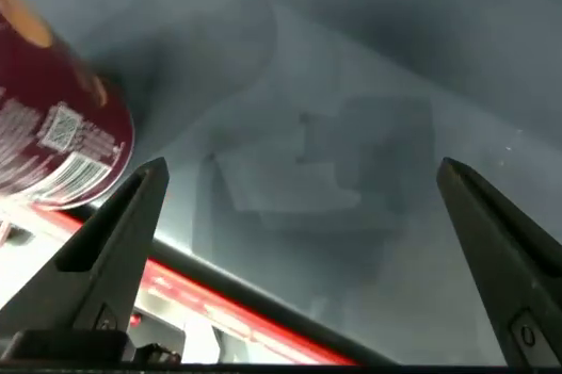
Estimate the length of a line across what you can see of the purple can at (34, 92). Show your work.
Actual span ≈ 6.1 cm
Edge pixels: (34, 13), (34, 199)
Apparent span = 199 - 13 = 186 px
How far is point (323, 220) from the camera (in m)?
0.169
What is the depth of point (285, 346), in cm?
15.9
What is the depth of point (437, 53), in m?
0.190
